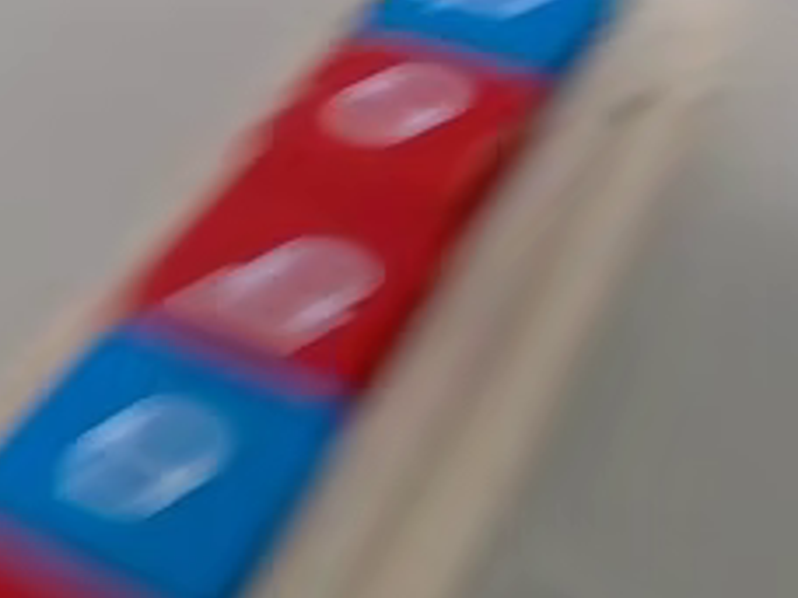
Any idea how wide the blue block at (159, 463) is in inches? Just the number.
Answer: 1.2
Tell me the distance from the viewpoint to the blue block at (159, 463). (in inches) Just the number.
Answer: 5.9
